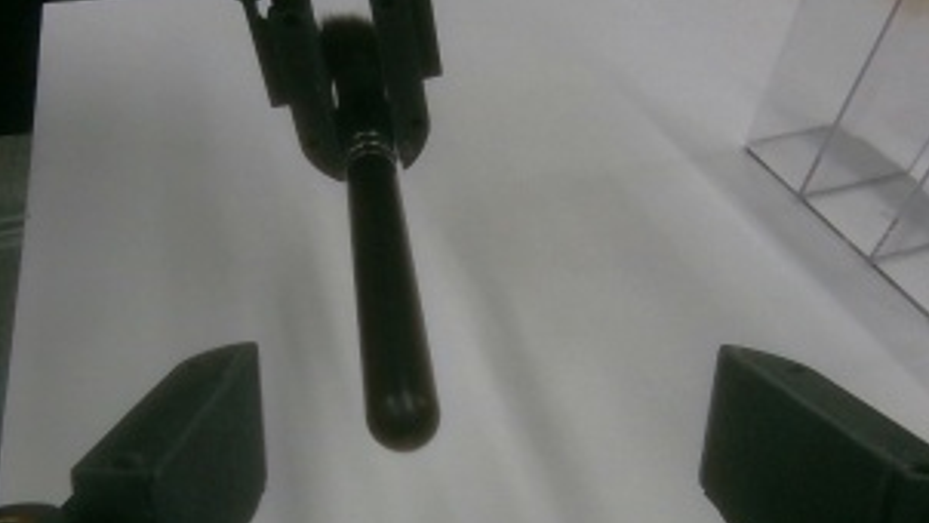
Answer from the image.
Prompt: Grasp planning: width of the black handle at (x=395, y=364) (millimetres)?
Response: Best guess: 10 mm.

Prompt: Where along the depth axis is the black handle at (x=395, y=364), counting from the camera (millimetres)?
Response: It's roughly 107 mm from the lens.

